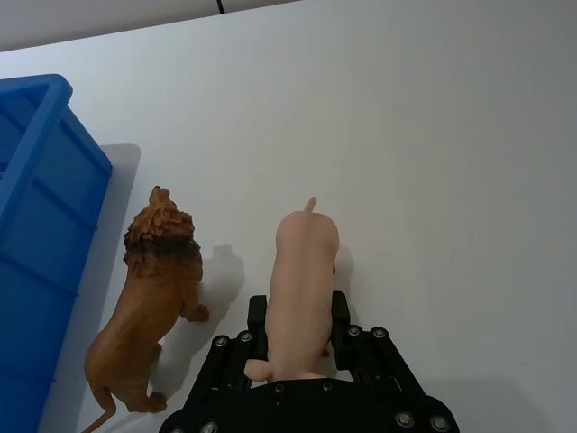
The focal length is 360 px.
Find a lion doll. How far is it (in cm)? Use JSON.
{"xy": [154, 299], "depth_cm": 15.2}
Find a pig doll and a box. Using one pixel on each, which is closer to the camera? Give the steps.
Pig doll: pixel (302, 271), depth ≈ 15.8 cm
Box: pixel (36, 90), depth ≈ 21.9 cm
Compare the depths: 15.8 < 21.9
Closer to the camera: pig doll
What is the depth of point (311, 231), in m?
0.17
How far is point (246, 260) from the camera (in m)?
0.21
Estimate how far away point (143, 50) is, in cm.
35.6
